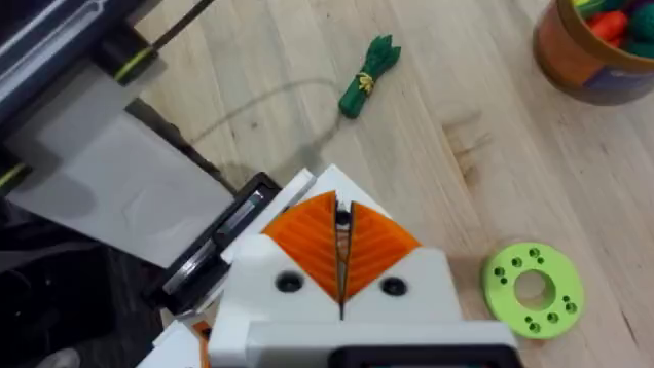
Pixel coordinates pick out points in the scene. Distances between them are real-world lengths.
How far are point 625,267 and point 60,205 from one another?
46.4 centimetres

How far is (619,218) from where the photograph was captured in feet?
1.236

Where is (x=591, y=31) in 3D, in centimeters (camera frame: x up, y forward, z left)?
(13.0, 31.5, -22.6)

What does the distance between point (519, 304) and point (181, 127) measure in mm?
411

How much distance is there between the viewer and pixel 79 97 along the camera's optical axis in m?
0.142

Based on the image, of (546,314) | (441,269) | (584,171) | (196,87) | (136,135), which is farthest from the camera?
(196,87)

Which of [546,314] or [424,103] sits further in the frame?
[424,103]

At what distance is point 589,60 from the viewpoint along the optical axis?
1.104 feet

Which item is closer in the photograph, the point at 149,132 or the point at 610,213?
the point at 149,132

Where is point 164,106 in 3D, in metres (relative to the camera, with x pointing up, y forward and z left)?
(0.094, 0.457, 0.197)

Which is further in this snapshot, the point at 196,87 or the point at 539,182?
the point at 196,87

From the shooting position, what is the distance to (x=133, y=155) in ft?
0.555

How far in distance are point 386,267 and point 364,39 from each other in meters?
0.360

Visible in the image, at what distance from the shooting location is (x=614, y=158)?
38.7 cm

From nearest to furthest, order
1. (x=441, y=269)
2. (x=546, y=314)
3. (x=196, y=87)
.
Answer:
(x=441, y=269)
(x=546, y=314)
(x=196, y=87)

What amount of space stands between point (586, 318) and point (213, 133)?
438mm

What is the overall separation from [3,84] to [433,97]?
0.379 meters

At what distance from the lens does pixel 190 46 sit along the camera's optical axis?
0.468m

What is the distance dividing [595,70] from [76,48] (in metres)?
0.402

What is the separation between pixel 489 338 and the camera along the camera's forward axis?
0.104 metres

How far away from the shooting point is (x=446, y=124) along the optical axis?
0.413 meters

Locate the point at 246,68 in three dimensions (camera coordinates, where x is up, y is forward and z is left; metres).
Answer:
(0.140, 0.453, 0.097)

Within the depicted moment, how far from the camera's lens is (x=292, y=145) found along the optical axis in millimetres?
430
